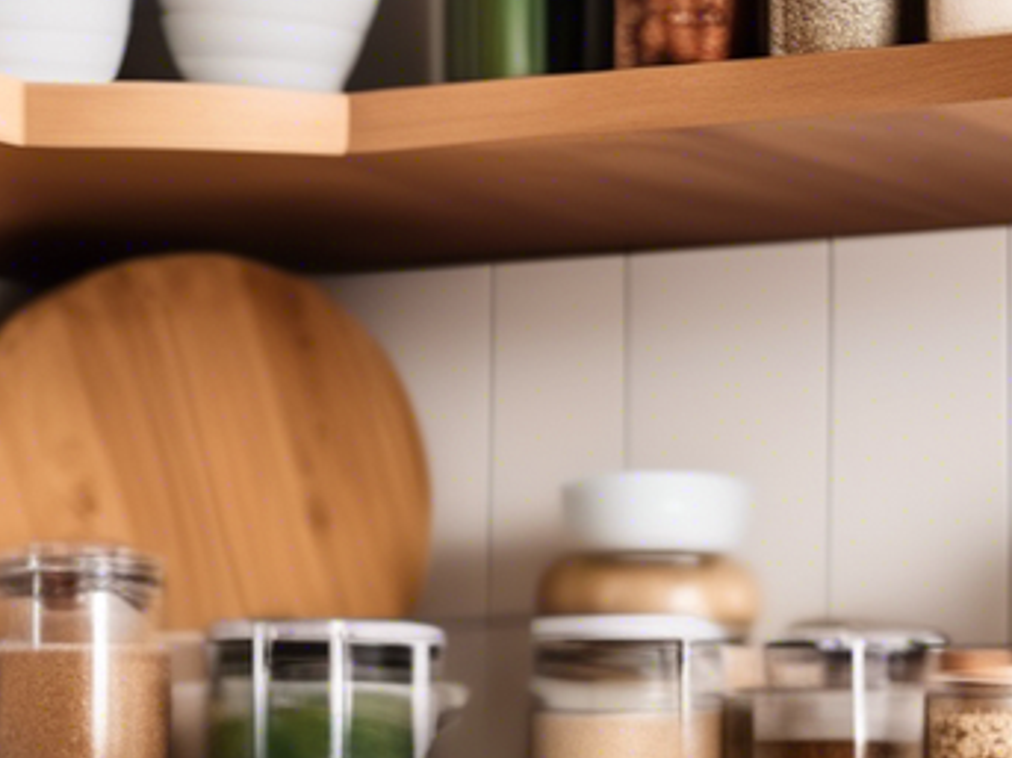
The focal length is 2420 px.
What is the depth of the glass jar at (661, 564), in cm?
135.4
